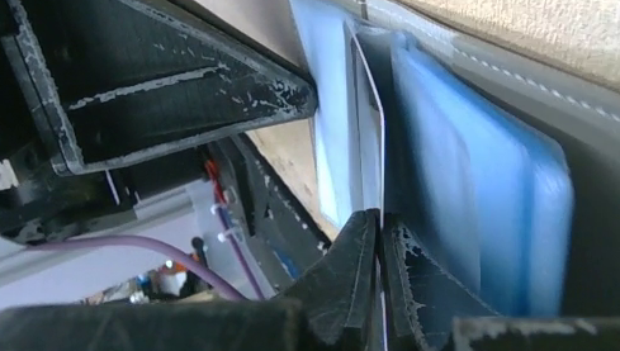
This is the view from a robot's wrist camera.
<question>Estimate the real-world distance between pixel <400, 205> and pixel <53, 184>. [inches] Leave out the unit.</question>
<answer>11.6</answer>
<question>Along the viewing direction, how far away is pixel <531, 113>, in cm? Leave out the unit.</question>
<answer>10.1</answer>
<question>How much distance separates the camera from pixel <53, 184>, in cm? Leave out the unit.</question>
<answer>38.4</answer>
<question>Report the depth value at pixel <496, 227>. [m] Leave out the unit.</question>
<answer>0.109</answer>
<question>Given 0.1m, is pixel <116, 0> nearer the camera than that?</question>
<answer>No.</answer>
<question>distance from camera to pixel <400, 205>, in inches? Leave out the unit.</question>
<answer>6.2</answer>
